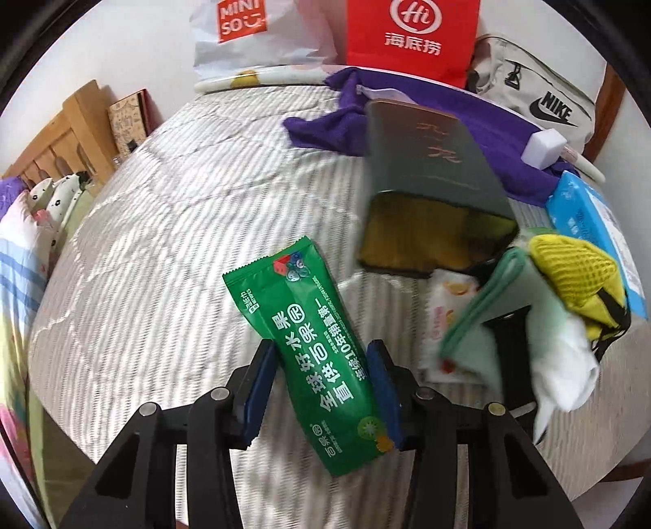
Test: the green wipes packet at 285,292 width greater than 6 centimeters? Nope.
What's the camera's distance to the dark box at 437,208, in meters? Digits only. 0.095
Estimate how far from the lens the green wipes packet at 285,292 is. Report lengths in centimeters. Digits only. 12.3
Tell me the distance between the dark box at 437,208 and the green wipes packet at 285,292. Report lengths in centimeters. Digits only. 8.2
